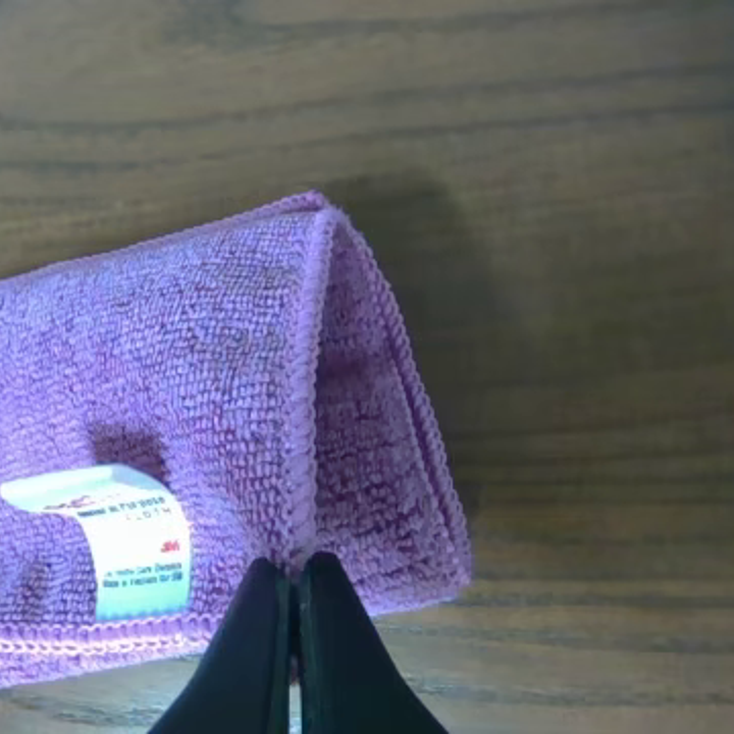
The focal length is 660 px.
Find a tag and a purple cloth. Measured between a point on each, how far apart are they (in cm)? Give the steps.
Tag: at (125, 510), depth ≈ 13.5 cm
Purple cloth: at (194, 357), depth ≈ 12.3 cm
Offset across the image ≈ 3.5 cm
Depth offset = 13.5 − 12.3 = 1.2 cm
Straight-line distance = √(offset across the image² + depth offset²) = √(3.5² + 1.2²) = 3.7 cm
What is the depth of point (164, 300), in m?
0.130
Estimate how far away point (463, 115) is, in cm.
16.6
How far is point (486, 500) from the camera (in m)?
0.147
